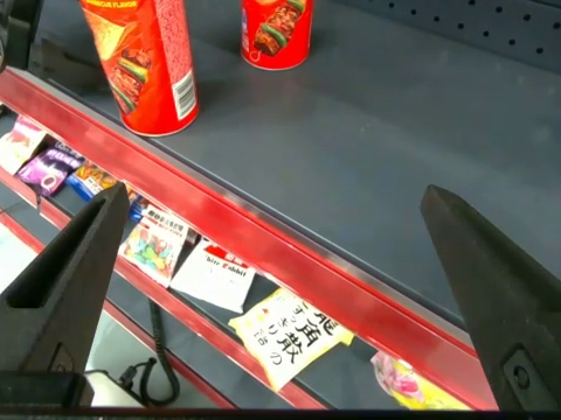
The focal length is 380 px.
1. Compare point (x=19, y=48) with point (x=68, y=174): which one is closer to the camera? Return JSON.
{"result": "point (x=19, y=48)"}
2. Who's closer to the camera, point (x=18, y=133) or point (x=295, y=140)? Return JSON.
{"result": "point (x=295, y=140)"}
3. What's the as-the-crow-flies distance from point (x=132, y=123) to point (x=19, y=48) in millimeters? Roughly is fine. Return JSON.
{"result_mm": 114}
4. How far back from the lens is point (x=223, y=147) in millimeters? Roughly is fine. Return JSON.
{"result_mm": 294}
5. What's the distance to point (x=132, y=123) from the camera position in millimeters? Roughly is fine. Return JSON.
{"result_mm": 284}
